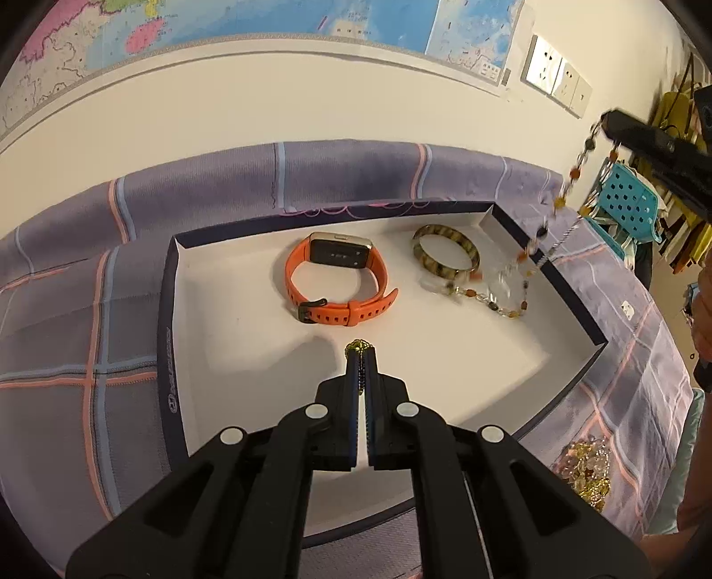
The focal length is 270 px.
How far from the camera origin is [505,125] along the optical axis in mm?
318

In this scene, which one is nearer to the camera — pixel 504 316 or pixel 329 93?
pixel 504 316

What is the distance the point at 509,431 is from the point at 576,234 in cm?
36.1

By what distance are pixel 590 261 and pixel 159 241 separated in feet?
1.659

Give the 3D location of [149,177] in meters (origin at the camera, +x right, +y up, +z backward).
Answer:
(-0.190, 0.100, -0.180)

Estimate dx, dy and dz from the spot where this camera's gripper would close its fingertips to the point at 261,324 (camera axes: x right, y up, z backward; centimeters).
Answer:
(-5.7, 1.3, -2.5)

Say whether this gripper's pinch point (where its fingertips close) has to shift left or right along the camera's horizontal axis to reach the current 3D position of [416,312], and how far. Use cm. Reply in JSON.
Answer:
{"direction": "right", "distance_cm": 3.9}

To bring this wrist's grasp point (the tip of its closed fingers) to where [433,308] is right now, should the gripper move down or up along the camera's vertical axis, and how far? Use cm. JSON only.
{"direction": "up", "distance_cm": 2.0}

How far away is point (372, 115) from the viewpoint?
25.1 centimetres

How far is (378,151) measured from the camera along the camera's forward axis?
0.268 m

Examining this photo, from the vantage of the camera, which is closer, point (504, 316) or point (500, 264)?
point (504, 316)

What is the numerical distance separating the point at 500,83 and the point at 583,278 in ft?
0.917

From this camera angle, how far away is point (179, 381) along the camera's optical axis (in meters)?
0.110

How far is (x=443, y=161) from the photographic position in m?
0.305

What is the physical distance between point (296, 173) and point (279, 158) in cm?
2.3

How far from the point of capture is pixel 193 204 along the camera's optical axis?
21.4 centimetres

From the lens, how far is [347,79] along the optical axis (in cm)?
21.0

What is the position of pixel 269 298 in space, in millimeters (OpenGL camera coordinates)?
(-56, -7, -168)

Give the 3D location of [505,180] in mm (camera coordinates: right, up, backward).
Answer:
(239, 173, -373)

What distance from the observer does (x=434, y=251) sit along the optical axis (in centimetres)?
22.4

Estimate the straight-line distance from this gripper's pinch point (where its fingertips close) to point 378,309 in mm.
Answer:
42

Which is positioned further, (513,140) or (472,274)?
(513,140)

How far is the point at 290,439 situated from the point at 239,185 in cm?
23.1

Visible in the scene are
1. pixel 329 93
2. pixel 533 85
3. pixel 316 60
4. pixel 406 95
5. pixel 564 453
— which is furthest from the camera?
pixel 533 85

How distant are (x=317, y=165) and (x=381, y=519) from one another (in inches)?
10.79

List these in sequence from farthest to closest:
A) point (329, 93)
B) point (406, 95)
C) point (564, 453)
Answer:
1. point (406, 95)
2. point (329, 93)
3. point (564, 453)

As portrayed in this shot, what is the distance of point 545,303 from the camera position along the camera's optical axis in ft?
0.699
